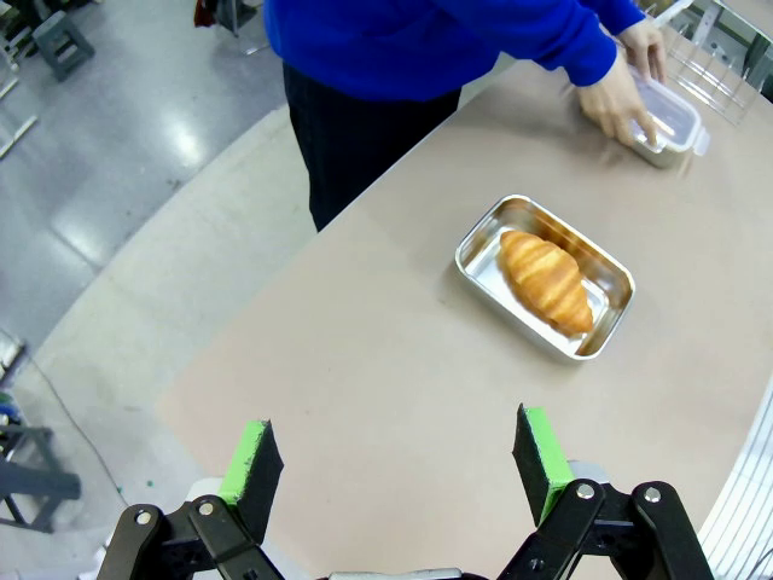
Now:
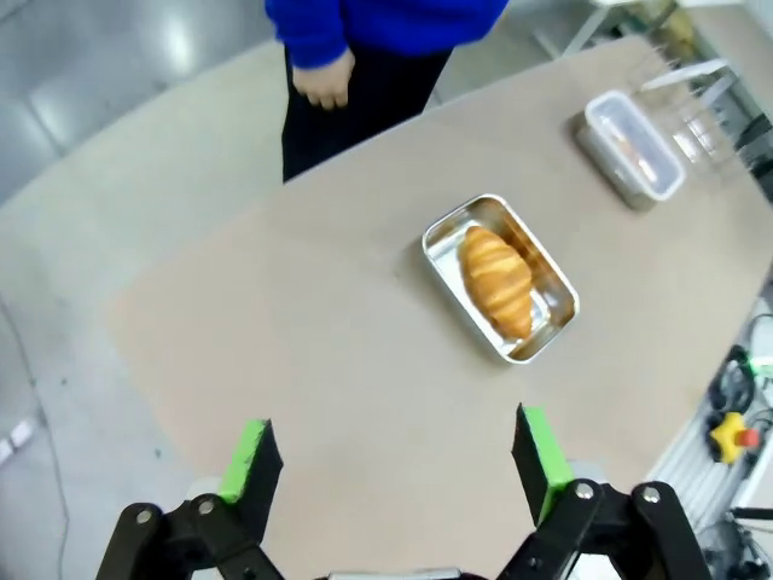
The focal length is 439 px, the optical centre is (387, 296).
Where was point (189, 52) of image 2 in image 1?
[195, 144]
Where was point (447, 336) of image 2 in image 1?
[508, 351]
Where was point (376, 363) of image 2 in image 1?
[441, 397]
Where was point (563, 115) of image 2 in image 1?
[563, 96]
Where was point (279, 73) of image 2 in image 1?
[289, 141]
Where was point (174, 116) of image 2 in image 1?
[197, 208]
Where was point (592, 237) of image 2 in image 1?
[629, 208]
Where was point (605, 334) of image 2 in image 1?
[670, 303]
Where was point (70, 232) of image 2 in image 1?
[124, 341]
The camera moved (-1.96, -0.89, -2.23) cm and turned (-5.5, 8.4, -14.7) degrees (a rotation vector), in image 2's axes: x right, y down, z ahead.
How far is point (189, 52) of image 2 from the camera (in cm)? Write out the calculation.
In image 1: (195, 144)
Lens distortion: too large to triangulate
Depth by eye ≈ 159.3 cm
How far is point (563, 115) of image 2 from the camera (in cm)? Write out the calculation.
In image 1: (563, 96)
Lens distortion: too large to triangulate
Depth by eye ≈ 64.4 cm
